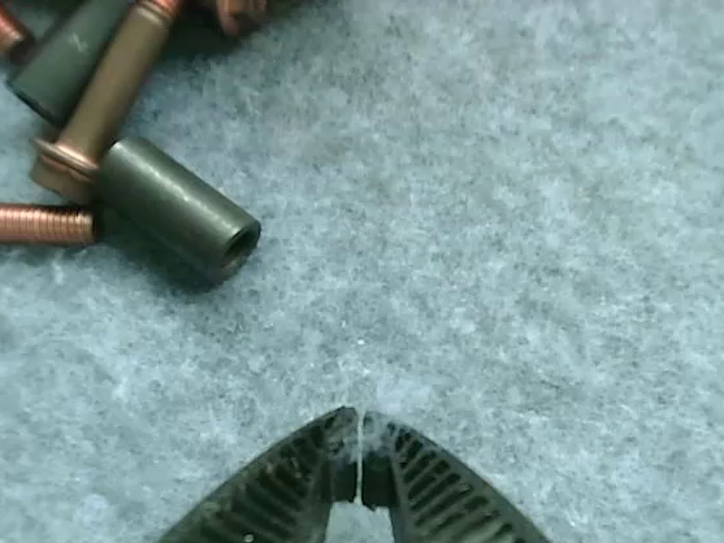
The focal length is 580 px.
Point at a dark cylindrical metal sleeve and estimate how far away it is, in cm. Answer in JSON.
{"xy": [141, 181], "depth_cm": 12.8}
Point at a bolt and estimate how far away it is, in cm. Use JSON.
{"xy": [65, 168], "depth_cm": 13.0}
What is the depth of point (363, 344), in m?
0.139
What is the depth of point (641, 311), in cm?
14.3
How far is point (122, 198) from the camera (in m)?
0.130
